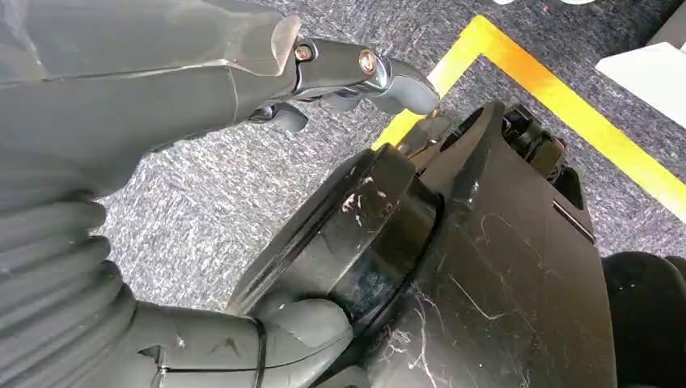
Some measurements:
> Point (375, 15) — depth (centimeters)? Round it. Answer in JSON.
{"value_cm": 59}
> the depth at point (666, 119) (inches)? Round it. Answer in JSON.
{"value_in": 21}
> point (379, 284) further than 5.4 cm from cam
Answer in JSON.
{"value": true}
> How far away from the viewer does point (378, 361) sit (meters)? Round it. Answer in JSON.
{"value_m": 0.10}
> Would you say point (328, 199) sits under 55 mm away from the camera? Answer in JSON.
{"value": false}
